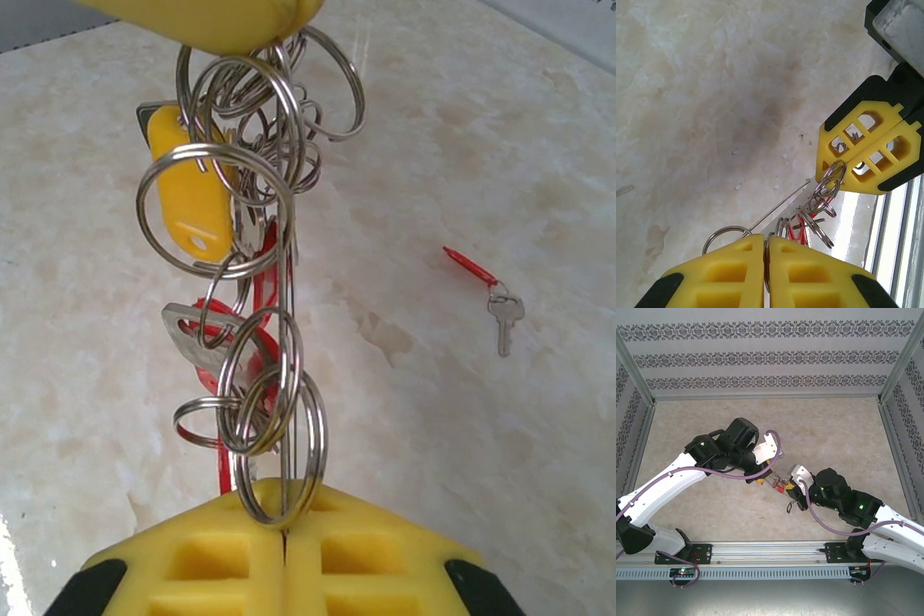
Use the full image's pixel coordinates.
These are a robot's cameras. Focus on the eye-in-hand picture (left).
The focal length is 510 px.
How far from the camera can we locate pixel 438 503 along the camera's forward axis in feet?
0.951

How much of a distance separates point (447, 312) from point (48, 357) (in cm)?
27.8

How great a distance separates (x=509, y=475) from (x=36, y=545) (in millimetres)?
270

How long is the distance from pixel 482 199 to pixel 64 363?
35.4cm

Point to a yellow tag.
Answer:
(189, 192)

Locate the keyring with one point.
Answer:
(287, 328)

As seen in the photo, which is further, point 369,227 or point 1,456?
point 369,227

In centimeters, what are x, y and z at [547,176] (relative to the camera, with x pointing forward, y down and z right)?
(46.1, -11.8, 21.4)

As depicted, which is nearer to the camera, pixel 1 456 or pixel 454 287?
pixel 1 456

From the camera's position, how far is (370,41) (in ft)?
1.915

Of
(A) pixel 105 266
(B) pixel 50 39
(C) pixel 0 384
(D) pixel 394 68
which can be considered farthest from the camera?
(B) pixel 50 39

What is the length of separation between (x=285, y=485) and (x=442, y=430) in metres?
0.252

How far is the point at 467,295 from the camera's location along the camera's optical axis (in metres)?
0.377

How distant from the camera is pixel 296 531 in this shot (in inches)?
2.77

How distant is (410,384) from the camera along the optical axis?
0.333 m

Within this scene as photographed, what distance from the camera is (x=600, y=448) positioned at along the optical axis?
315 mm

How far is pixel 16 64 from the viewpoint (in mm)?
528

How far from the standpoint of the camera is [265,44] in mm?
68

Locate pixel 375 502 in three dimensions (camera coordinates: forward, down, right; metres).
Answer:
(0.288, 0.111, 0.038)
